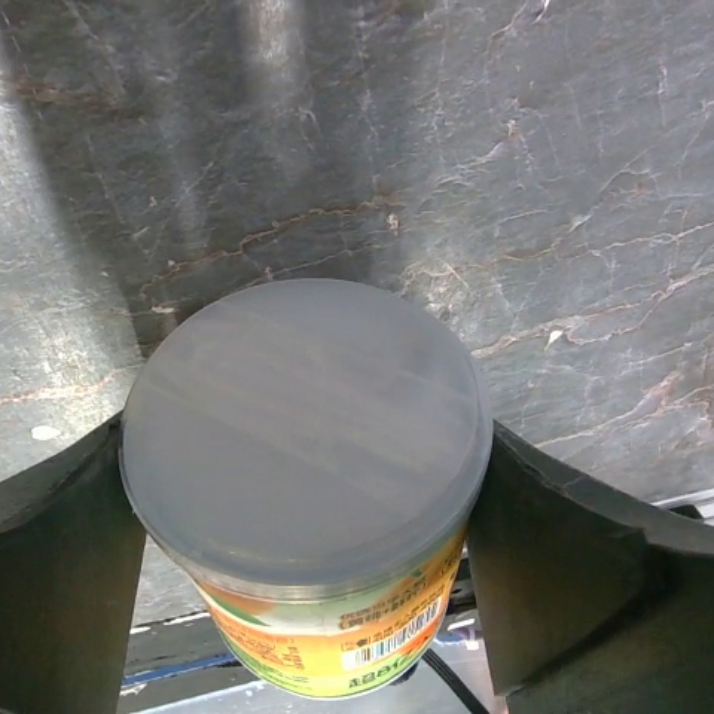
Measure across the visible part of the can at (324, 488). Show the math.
Real size ≈ 6.8 cm
Endpoints: (124, 432), (464, 527)
Size in pixels = sqrt((464 - 124)^2 + (527 - 432)^2) = 353 px
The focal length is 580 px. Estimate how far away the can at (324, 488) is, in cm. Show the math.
Distance = focal length * real size / size in pixels = 580 * 6.8 / 353 = 11.2 cm
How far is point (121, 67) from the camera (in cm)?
10.1
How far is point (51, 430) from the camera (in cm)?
16.2
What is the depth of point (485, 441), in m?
0.110
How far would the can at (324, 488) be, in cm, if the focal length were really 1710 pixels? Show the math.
Distance = focal length * real size / size in pixels = 1710 * 6.8 / 353 = 32.9 cm
